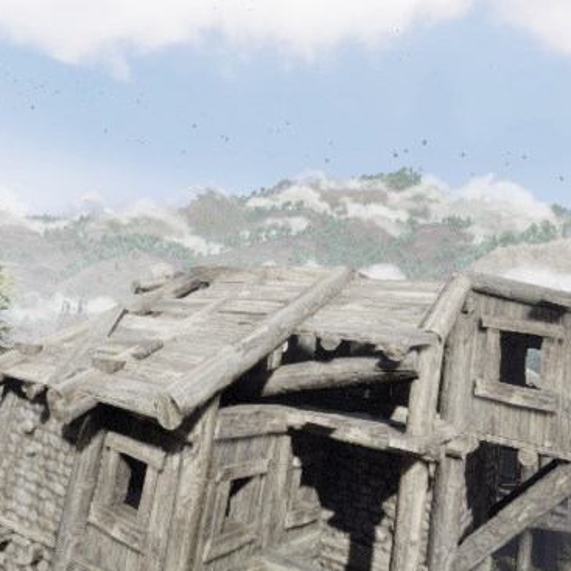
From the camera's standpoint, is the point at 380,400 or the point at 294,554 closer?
the point at 294,554

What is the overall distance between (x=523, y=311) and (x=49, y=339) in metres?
9.35

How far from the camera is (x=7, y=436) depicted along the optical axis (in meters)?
9.07

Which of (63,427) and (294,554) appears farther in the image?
(294,554)

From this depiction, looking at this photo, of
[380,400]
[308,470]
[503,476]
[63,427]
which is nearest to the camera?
[63,427]

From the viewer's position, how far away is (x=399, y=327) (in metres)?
8.56

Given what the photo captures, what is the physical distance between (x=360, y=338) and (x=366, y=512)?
4.32m

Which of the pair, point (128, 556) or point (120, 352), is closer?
point (128, 556)

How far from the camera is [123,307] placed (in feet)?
36.7

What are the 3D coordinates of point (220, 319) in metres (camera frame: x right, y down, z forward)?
(-1.38, 0.78, 10.12)

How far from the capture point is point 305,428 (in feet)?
29.0

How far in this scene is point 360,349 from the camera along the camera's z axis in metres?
18.2

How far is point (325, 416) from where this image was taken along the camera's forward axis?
872cm

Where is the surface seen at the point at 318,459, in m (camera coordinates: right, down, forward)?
(0.64, 3.69, 10.15)

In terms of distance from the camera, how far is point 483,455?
38.9 feet

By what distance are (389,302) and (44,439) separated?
7.01 metres

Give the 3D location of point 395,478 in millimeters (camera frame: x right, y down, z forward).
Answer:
(2207, 4021, 10139)

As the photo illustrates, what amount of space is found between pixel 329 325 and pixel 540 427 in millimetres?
4222

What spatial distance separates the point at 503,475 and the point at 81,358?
18520 mm

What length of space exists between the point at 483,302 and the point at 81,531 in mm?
8500

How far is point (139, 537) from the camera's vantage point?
7086 millimetres

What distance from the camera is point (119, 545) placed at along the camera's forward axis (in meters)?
7.36

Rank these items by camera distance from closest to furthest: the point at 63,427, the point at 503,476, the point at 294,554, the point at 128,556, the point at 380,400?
the point at 128,556 < the point at 63,427 < the point at 294,554 < the point at 380,400 < the point at 503,476
